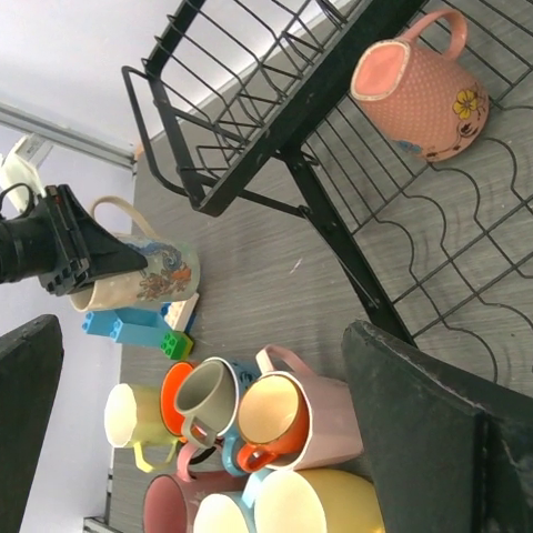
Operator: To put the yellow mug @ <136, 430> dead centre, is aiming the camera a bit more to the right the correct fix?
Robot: no
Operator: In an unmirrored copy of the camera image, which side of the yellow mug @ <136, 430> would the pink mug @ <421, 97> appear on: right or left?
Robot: right
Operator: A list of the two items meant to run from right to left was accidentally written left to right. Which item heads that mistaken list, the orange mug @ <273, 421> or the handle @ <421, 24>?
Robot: the orange mug
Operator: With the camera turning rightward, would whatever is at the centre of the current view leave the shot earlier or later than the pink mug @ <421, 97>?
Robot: earlier
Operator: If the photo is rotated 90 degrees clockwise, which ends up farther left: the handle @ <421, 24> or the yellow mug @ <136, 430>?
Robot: the yellow mug
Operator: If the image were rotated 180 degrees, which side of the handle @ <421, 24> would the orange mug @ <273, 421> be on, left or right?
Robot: right
